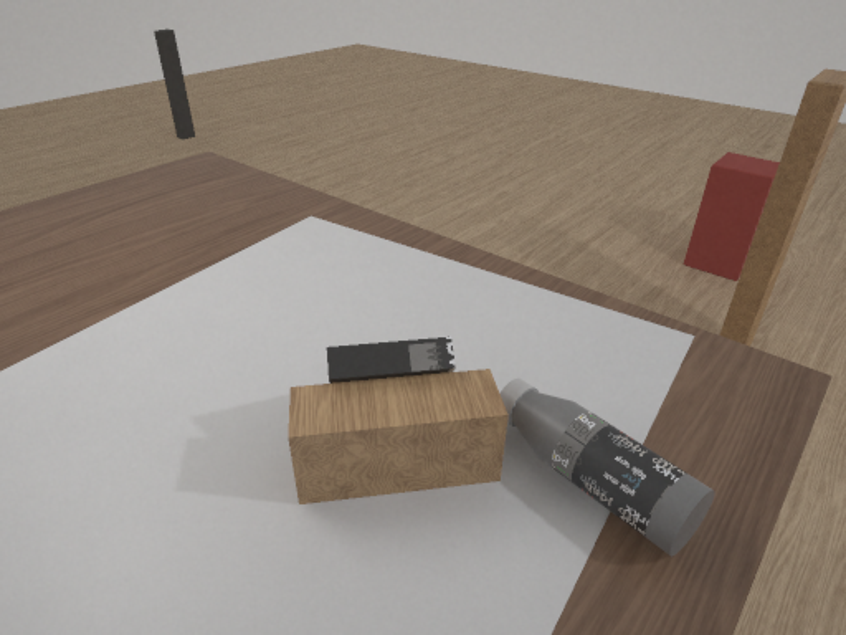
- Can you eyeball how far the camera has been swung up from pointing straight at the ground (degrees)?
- Approx. 56 deg
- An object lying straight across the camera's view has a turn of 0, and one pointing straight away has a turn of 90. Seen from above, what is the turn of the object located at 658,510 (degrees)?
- Approx. 49 deg
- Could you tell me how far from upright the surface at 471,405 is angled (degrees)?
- Approx. 90 deg
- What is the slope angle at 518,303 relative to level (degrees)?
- Approx. 0 deg
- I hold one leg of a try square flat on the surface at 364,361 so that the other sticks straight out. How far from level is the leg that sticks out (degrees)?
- Approx. 54 deg
